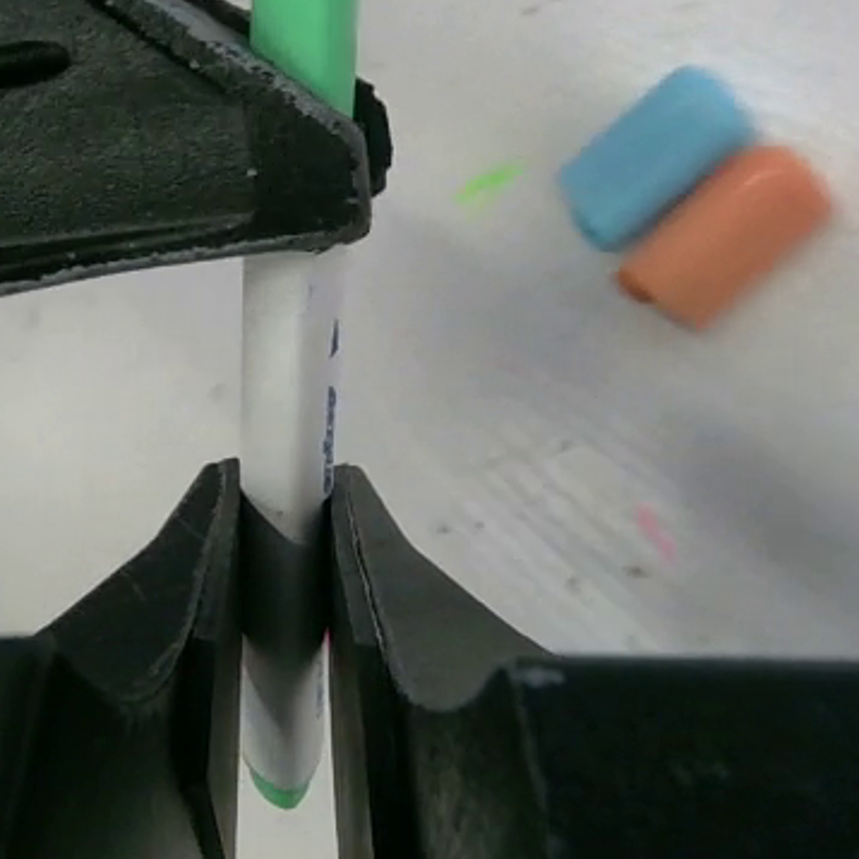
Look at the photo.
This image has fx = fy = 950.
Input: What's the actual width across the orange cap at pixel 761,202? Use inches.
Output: 0.9in
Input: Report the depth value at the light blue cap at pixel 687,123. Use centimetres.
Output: 20.3cm
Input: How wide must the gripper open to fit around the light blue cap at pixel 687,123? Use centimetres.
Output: 2.3cm
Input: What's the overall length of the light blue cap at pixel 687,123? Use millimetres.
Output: 42mm
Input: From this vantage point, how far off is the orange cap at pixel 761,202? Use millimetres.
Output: 191mm
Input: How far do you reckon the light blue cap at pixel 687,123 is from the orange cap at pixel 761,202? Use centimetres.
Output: 2.5cm
